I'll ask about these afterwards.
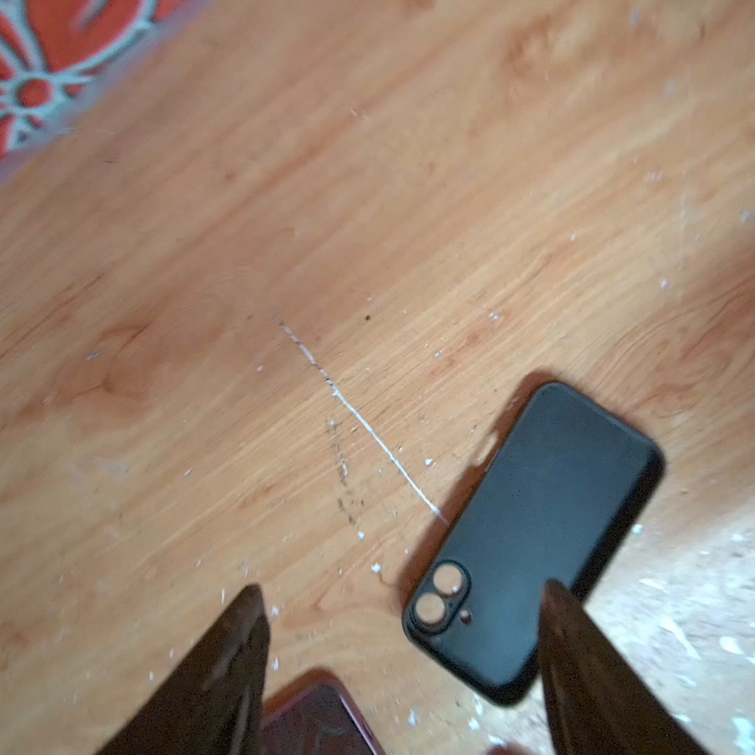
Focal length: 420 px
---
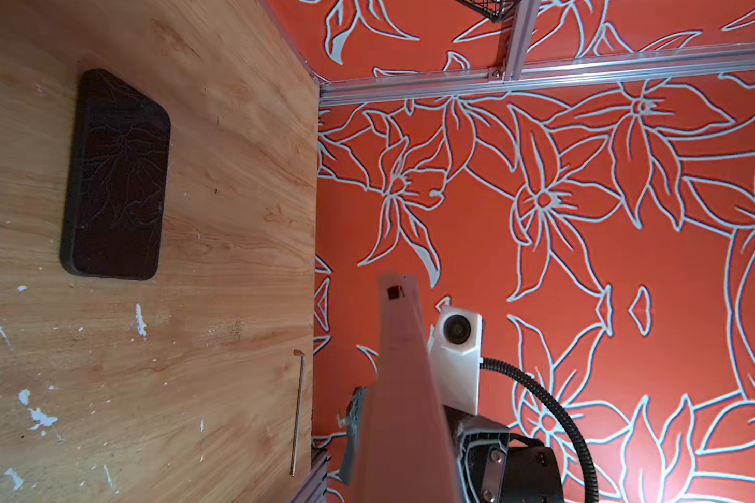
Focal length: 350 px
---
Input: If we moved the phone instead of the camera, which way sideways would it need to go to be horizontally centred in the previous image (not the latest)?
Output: Left
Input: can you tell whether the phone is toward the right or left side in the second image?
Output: Left
